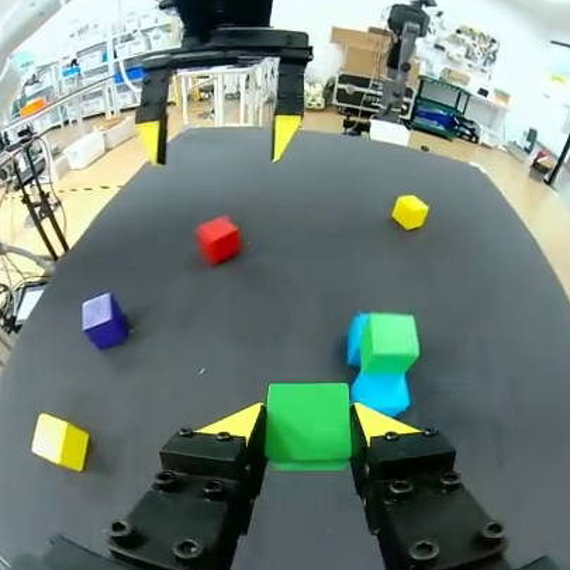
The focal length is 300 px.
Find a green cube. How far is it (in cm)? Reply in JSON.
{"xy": [389, 351], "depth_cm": 17.2}
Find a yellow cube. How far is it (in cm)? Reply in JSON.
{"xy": [411, 211], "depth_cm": 33.9}
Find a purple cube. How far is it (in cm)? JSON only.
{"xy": [104, 323], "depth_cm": 18.7}
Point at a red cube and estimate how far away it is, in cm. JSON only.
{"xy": [217, 235], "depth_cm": 26.2}
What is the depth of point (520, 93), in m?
2.846
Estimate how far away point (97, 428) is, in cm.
16.0
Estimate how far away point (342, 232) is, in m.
0.333
